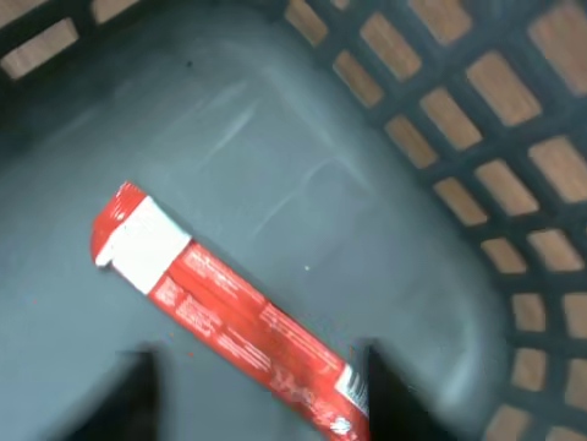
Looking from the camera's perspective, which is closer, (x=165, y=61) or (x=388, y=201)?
(x=165, y=61)

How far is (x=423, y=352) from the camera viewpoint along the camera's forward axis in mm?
188

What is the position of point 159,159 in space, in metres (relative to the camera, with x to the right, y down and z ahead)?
(-0.055, -0.025, 0.161)

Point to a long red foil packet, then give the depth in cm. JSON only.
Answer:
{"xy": [223, 312], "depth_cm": 15.9}

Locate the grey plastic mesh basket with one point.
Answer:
(565, 184)

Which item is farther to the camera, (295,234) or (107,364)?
(295,234)

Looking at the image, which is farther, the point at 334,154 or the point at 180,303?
the point at 334,154

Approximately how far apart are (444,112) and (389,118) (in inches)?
1.01

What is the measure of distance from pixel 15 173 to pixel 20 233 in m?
0.023

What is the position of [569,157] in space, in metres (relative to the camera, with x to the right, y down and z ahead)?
(0.089, -0.020, 0.132)

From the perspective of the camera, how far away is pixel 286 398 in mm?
163

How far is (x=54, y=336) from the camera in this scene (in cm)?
14.1

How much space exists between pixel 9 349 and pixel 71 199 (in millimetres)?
59

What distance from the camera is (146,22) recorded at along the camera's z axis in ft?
0.529

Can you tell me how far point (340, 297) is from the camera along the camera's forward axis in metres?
0.178

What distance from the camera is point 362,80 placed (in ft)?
0.557

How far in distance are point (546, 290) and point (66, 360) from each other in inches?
7.52

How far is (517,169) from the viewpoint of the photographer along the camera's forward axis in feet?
0.486

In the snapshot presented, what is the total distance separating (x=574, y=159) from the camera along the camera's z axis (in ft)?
0.432
